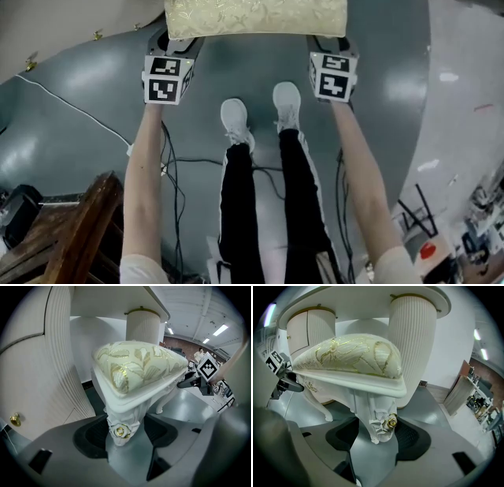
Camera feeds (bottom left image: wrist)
Q1. From where this photo was taken, how far away is pixel 159,408 in centimeters?
A1. 38.0cm

Q2. Give an estimate of the distance between pixel 155,411 and pixel 159,408. Answer in centimeters.
A2. 5.9cm

Q3. I want to know how far pixel 155,411 is from the camera. Answer in centimeters.
A3. 42.2cm

